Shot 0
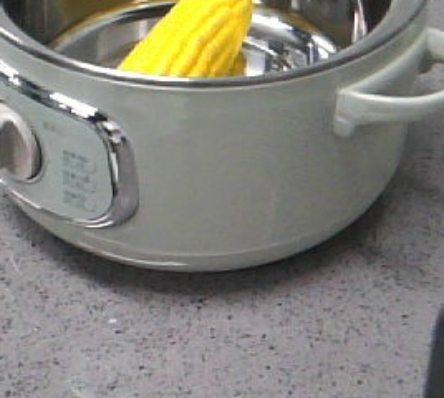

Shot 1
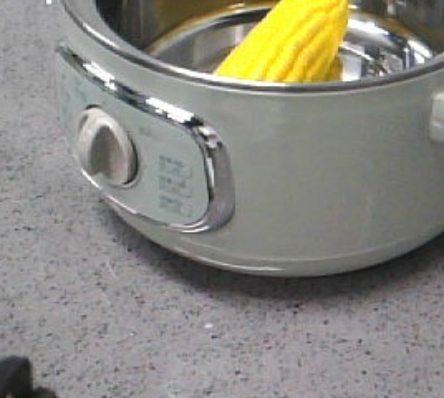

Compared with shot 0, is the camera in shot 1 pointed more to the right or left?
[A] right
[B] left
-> B
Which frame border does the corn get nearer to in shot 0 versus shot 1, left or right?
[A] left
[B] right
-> A
